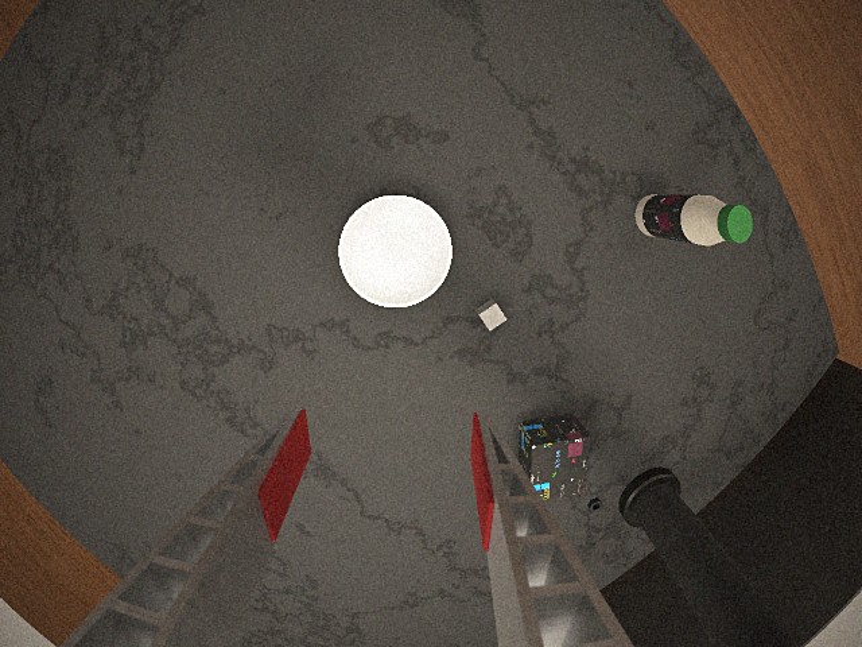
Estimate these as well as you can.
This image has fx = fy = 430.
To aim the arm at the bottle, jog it 229mm right and 51mm up.
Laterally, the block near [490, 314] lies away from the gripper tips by 67mm right.
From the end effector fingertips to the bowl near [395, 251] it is 300mm.
